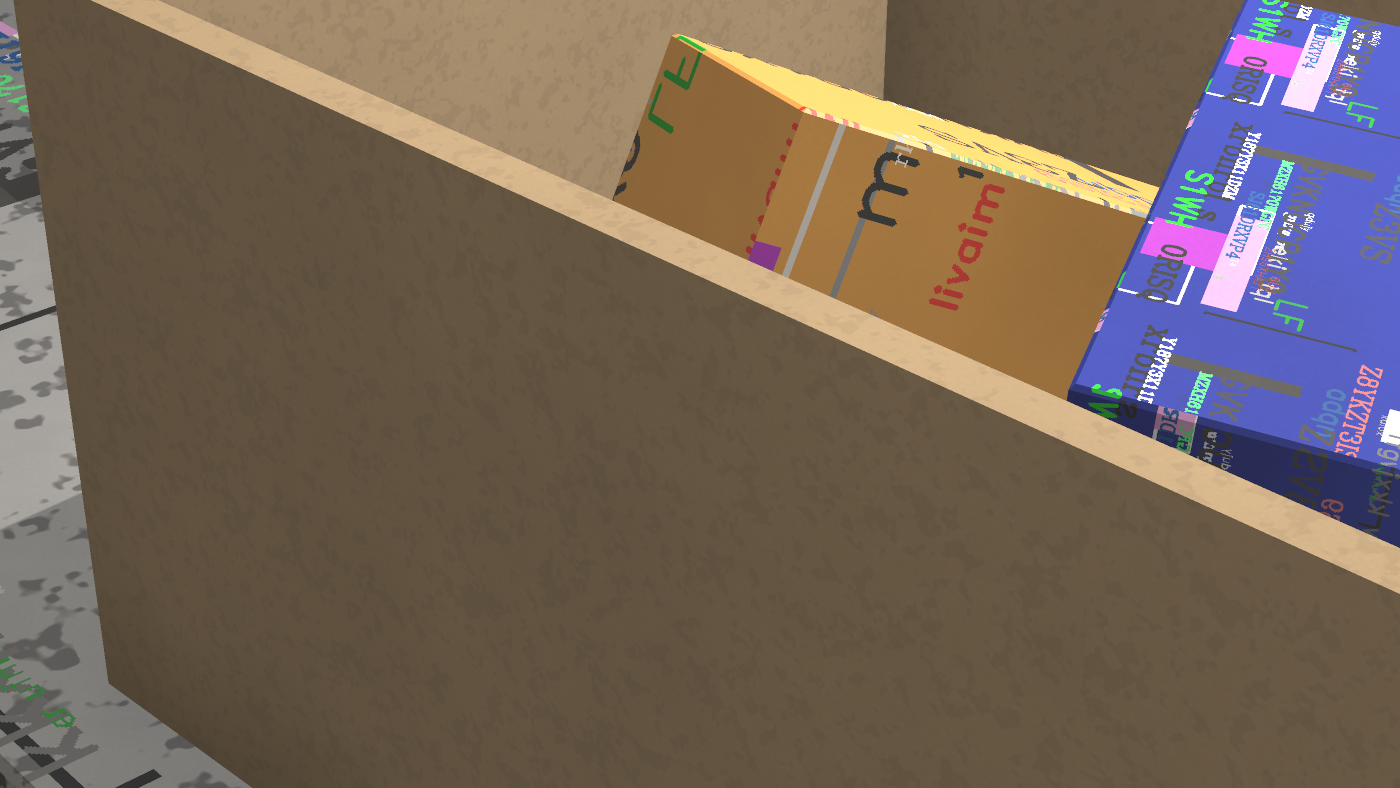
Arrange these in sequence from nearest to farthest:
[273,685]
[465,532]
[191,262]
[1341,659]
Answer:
1. [1341,659]
2. [465,532]
3. [191,262]
4. [273,685]

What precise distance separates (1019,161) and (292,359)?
0.152 m

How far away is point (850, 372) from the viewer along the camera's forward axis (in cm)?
36.3

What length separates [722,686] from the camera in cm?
41.2

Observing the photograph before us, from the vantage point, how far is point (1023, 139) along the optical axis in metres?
0.662

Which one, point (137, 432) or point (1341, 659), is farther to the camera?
point (137, 432)

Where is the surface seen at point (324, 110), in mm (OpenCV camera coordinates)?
(-63, -48, 432)

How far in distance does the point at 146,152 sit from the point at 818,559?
169 mm

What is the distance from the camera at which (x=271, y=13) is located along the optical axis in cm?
52.9

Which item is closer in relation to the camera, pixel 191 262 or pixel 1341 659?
pixel 1341 659

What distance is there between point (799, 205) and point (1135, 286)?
0.094 meters

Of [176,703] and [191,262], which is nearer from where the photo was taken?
[191,262]

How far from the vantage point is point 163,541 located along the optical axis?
0.531 metres

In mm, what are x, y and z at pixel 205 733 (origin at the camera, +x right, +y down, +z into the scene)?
(-106, 73, 550)

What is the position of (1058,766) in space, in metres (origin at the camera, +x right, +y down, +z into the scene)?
(0.051, 0.053, 0.362)

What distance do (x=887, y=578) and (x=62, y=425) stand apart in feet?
1.170

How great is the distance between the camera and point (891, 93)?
2.262ft

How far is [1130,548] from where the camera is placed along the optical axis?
337mm

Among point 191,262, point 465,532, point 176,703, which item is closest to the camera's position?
point 465,532

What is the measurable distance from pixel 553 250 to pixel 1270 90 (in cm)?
12.9

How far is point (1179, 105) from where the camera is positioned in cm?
62.3

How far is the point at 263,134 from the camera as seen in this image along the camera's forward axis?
1.471ft

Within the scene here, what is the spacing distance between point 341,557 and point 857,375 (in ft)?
0.503
